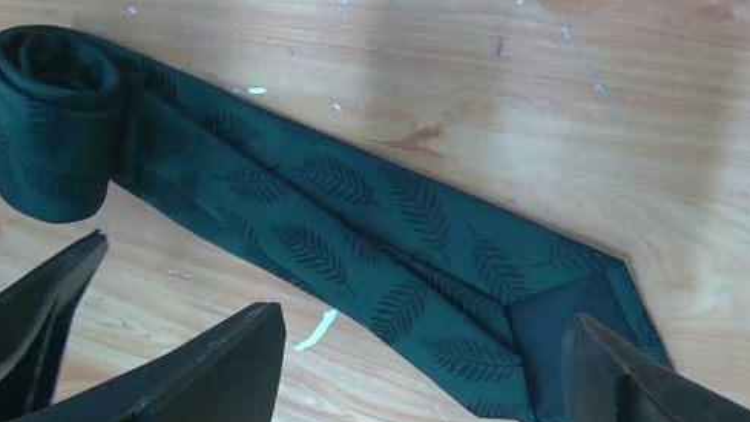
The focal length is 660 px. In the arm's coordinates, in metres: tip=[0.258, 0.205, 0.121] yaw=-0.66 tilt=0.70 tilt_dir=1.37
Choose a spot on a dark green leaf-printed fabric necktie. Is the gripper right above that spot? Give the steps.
Dark green leaf-printed fabric necktie: pixel (462, 281)
Where the gripper would land: (529, 221)
Offset right in the picture: about -0.026 m
Offset up in the picture: about -0.025 m
Picture right, in the arm's axes = (cos(yaw), sin(yaw)) = (cos(-0.66), sin(-0.66)) = (0.790, -0.613)
Picture up, in the arm's axes = (-sin(yaw), cos(yaw)) = (0.613, 0.790)
Move = offset right * picture right + offset up * picture up = -0.026 * (0.790, -0.613) + (-0.025) * (0.613, 0.790) = (-0.036, -0.004) m
New position = tip + move = (0.258, 0.205) + (-0.036, -0.004) = (0.222, 0.201) m
Length of the move = sqrt((-0.036)^2 + (-0.004)^2) = 0.036 m
Lined up (within 0.02 m)? 0.036 >= 0.02, so no
